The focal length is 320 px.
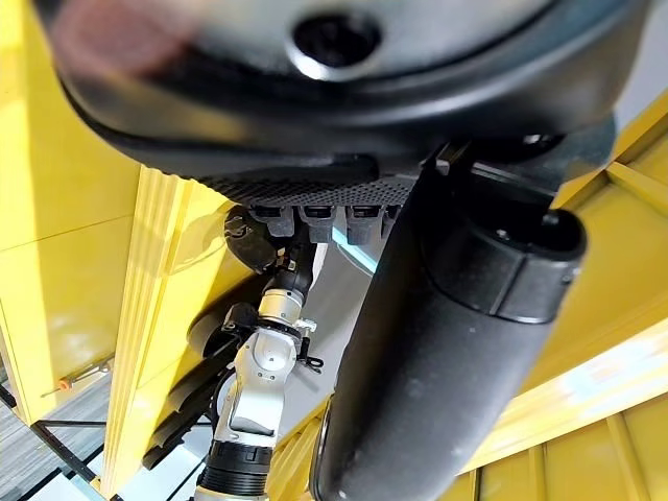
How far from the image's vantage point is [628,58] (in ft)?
0.157

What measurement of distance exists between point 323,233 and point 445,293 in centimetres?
8.9

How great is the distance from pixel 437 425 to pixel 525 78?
0.071m

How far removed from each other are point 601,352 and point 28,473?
260.5 centimetres

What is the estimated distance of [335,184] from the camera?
0.082 m

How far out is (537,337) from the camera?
0.064 m

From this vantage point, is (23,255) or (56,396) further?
(56,396)

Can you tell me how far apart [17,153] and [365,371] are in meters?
0.733

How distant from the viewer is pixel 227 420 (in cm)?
30.9

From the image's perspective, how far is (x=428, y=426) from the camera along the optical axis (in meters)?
0.076

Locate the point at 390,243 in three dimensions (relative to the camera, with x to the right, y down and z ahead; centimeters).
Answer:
(1.0, -0.5, 7.1)

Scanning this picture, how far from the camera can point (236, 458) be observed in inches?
11.61

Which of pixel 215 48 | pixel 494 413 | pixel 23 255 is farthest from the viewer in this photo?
pixel 23 255

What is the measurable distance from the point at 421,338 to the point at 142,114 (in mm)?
68

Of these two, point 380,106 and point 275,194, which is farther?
point 275,194

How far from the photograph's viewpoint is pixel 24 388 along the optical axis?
91.8 cm

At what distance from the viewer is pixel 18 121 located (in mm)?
488

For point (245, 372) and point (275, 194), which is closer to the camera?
point (275, 194)

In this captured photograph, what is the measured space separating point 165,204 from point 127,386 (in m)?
0.444

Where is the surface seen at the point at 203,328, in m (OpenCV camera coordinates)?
(-0.262, 0.115, 0.572)

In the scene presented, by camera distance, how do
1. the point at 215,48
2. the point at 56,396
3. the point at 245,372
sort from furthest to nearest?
the point at 56,396 > the point at 245,372 > the point at 215,48

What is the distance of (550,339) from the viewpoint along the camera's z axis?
0.290m

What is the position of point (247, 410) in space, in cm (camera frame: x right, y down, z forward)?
(-10.0, 14.5, 31.5)
